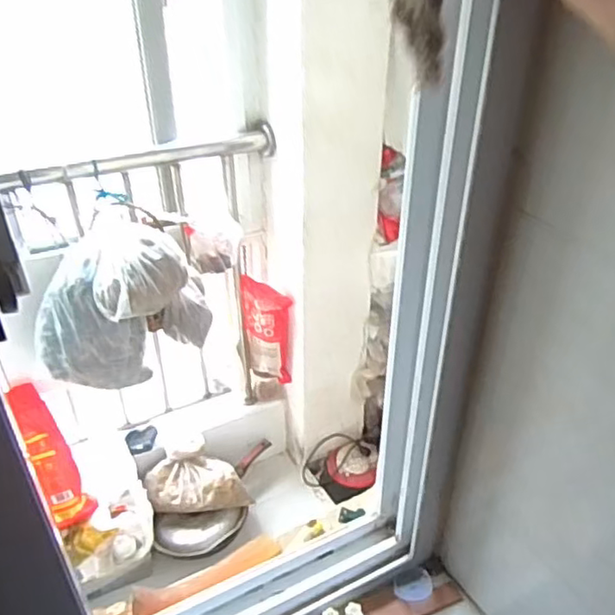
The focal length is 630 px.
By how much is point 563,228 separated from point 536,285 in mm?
55

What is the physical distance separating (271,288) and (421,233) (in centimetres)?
141.2

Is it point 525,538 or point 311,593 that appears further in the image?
point 311,593

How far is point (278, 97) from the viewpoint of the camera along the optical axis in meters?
1.655

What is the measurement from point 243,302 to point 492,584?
4.693 ft

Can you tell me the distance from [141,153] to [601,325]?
140.0cm

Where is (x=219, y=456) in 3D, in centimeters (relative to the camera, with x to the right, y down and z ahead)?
(-28.2, 50.5, 207.2)

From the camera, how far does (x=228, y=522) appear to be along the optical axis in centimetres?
191.1

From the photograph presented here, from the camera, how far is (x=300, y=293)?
1897 millimetres

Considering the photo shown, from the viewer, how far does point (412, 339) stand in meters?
0.596

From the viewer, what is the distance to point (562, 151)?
0.434 m

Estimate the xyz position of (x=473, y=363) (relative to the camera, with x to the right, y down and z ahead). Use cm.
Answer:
(15.4, 5.4, 56.7)

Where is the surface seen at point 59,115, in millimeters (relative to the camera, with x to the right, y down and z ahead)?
(-565, -431, 1560)

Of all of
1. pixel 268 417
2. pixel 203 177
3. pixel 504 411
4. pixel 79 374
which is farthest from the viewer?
pixel 268 417

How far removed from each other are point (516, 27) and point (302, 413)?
1.807m

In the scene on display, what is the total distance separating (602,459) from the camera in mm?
473

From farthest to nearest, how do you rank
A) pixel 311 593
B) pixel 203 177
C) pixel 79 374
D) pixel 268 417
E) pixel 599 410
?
pixel 268 417, pixel 203 177, pixel 79 374, pixel 311 593, pixel 599 410

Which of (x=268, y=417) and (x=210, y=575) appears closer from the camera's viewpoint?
(x=210, y=575)

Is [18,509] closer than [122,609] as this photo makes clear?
Yes

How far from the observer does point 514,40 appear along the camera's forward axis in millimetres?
434

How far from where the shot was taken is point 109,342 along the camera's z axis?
150.4cm

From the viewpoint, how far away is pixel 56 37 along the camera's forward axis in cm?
153.6

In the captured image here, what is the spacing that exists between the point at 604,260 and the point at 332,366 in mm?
1671
